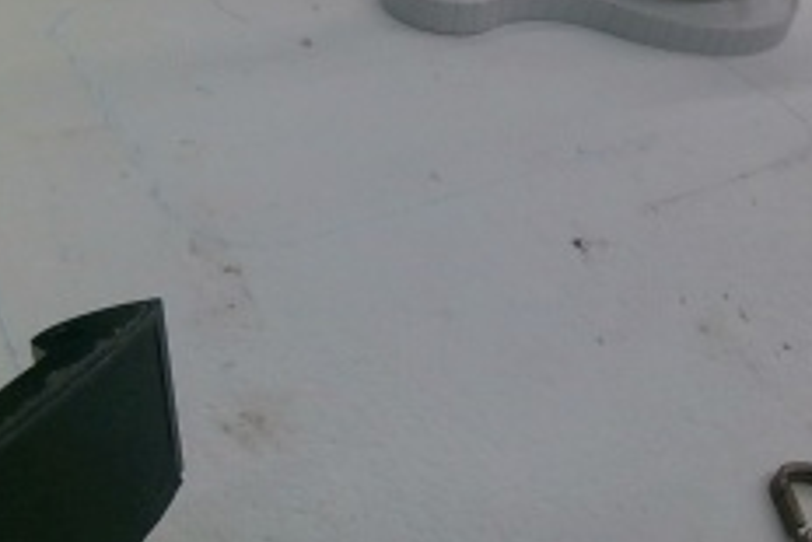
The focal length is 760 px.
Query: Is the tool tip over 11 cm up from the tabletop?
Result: No
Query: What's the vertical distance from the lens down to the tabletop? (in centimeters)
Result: 16
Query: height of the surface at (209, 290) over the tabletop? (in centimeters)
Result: 0
